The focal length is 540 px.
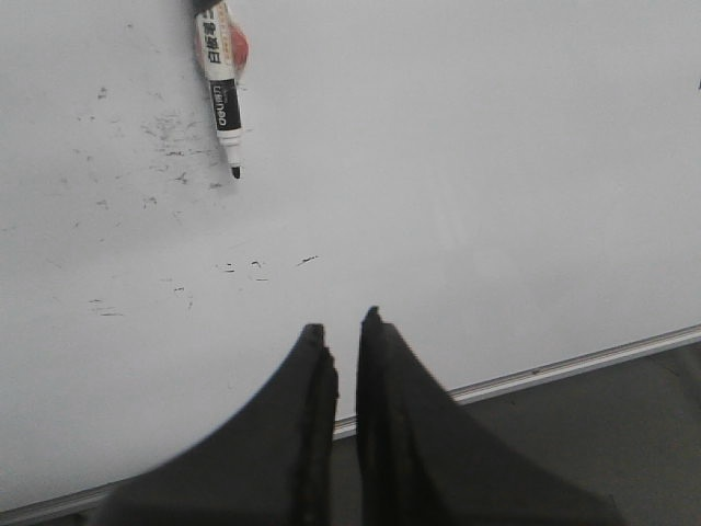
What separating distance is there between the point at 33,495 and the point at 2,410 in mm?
83

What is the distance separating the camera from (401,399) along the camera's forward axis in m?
0.086

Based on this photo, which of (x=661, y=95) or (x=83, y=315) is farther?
(x=661, y=95)

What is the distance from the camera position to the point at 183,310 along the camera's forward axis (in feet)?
1.219

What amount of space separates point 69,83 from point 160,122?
0.051 meters

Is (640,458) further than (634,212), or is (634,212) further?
(640,458)

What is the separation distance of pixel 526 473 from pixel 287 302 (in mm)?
328

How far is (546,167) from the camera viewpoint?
15.23 inches

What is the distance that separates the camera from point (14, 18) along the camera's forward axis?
0.934ft

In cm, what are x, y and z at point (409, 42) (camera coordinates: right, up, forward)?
(3.6, 12.2, 33.4)

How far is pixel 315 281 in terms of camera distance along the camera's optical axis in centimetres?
38.5

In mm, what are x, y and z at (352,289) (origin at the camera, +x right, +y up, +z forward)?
(1, -38, 394)

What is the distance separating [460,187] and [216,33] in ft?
0.625

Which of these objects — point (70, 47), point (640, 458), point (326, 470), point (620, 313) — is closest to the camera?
point (326, 470)

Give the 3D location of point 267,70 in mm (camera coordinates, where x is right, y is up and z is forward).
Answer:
(-50, 101, 324)

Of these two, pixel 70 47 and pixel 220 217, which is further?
pixel 220 217

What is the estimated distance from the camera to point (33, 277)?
13.46 inches

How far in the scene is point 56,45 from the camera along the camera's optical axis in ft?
0.966

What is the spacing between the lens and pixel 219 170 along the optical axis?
1.118ft

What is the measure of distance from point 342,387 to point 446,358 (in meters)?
0.087

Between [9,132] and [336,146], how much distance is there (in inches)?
7.44

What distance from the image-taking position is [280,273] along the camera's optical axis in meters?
0.377

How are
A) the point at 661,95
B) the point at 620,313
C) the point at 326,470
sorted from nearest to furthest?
the point at 326,470, the point at 661,95, the point at 620,313
